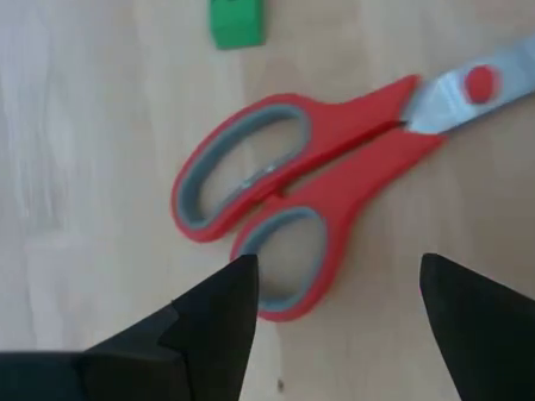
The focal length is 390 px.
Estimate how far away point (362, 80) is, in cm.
13.1
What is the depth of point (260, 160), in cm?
14.6
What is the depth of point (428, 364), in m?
0.127
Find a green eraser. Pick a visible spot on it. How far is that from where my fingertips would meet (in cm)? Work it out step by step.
Where the fingertips would meet: pixel (342, 273), depth ≈ 11.0 cm
Green eraser: pixel (237, 16), depth ≈ 14.0 cm
Forward = object depth - fingertip depth = 14.0 - 11.0 = 3.0 cm
Right of the fingertips ≈ -3.5 cm
Down from the fingertips ≈ -8.8 cm
Straight-line distance = sqrt(forward^2 + right^2 + down^2) = sqrt(3.0^2 + (-3.5)^2 + (-8.8)^2) = 9.9 cm
